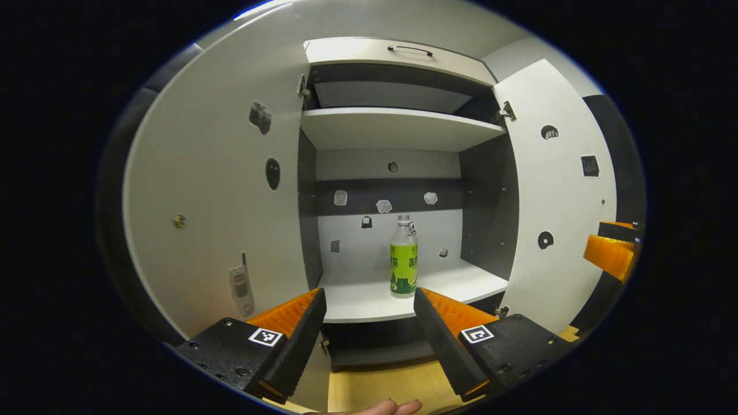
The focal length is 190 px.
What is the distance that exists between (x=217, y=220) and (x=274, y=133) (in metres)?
0.139

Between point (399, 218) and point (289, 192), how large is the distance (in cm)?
24.1

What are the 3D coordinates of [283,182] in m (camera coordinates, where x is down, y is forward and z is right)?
(-0.041, 0.218, -0.109)

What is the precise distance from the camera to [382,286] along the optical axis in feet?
1.456

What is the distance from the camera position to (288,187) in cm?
23.4

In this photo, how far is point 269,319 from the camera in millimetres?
84

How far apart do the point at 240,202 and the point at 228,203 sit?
16mm

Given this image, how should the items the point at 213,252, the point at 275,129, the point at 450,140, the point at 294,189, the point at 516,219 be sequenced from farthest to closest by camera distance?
the point at 450,140, the point at 516,219, the point at 294,189, the point at 275,129, the point at 213,252

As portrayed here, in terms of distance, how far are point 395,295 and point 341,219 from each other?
296 mm

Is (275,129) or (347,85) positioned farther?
(347,85)

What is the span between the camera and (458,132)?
1.243 feet

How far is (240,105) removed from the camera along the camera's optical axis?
0.321 ft

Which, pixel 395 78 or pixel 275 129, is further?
pixel 395 78

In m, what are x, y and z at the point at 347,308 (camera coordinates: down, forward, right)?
(0.234, 0.336, -0.042)

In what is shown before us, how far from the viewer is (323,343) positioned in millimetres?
283

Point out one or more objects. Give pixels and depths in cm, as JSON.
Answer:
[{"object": "bottle", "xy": [403, 263], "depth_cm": 36.3}]

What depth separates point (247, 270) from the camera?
0.117m

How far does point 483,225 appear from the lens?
462mm
